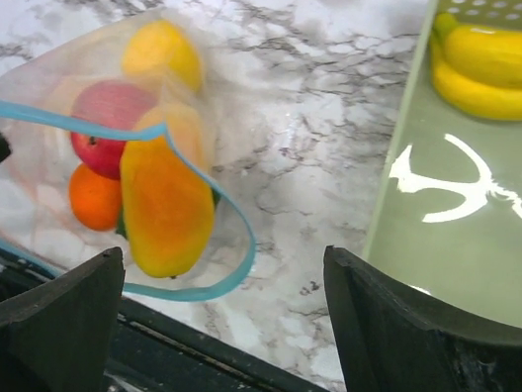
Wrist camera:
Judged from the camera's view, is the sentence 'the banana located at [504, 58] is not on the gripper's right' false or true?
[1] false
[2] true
1

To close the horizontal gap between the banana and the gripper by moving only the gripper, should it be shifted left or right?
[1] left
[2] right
2

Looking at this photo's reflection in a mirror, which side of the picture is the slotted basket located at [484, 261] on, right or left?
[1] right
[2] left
2

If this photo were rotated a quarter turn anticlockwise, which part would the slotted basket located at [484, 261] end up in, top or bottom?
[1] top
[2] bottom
1

